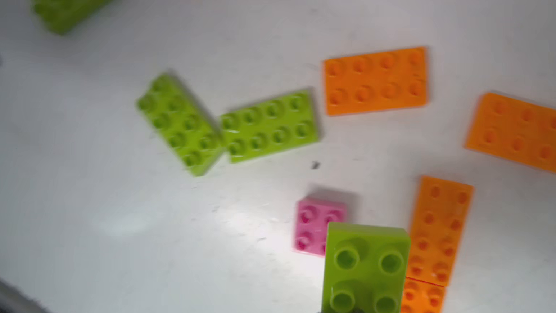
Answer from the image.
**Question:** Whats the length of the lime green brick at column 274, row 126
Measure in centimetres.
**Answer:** 6.1 cm

